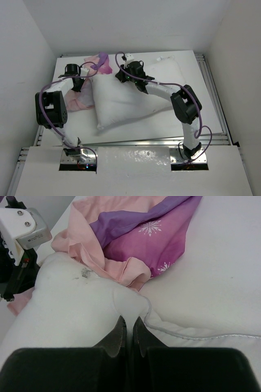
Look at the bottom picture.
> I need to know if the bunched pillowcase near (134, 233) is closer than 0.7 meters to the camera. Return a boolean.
true
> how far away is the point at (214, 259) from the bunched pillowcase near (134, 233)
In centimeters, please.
I get 15.5 centimeters.
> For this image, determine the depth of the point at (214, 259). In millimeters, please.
Roughly 294 millimeters from the viewpoint.
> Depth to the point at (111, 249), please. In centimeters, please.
Maybe 30.8 centimeters.
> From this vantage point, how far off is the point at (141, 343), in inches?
Depth: 3.2 inches.
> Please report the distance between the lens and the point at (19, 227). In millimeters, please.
It's 192 millimeters away.
